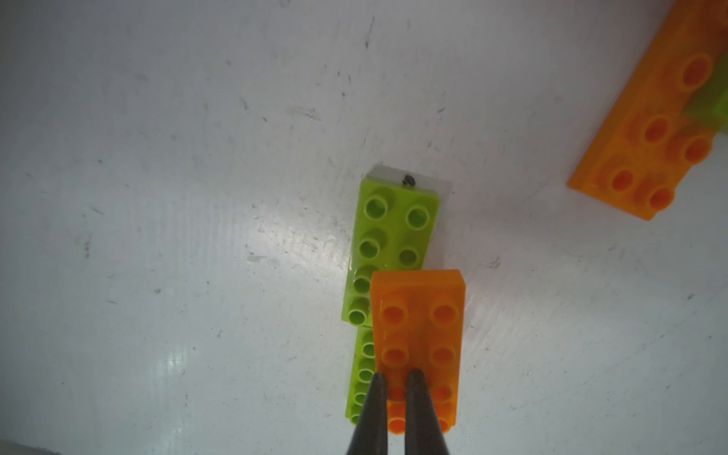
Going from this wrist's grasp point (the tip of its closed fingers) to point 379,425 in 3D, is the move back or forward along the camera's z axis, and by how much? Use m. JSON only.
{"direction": "back", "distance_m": 0.027}

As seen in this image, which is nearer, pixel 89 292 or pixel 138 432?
pixel 89 292

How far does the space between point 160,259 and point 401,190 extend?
11.4 centimetres

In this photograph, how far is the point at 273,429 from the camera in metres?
0.164

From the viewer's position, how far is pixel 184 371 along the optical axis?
148mm

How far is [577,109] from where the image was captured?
0.300 ft

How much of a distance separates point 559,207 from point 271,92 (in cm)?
12.1

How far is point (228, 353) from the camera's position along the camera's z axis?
14.0cm

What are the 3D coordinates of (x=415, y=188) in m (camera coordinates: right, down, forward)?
(0.017, -0.016, 0.099)

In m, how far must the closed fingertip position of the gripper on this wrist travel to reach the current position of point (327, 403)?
0.078

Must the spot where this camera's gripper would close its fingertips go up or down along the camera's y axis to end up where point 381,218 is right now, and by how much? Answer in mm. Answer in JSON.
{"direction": "up", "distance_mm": 56}

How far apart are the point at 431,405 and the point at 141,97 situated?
0.450ft

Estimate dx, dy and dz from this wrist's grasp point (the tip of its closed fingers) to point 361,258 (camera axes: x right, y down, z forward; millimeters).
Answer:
(-9, -41, 7)

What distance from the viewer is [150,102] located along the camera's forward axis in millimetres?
92

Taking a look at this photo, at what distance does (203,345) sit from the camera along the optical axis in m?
0.139

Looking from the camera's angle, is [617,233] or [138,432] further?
[138,432]

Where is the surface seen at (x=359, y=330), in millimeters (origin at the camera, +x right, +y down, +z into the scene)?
(-5, 42, 116)

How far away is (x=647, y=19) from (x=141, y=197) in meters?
0.193

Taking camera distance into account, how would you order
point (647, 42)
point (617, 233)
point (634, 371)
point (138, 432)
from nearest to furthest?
point (647, 42) → point (617, 233) → point (634, 371) → point (138, 432)

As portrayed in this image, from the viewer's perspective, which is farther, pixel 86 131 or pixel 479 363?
pixel 479 363

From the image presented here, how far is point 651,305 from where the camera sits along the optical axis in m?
0.124

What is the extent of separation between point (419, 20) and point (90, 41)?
0.111 metres

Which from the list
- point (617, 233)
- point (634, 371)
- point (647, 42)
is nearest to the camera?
point (647, 42)

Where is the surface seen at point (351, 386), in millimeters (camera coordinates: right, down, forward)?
(-10, 72, 128)

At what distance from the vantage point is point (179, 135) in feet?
0.316

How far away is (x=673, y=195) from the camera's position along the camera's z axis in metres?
0.092
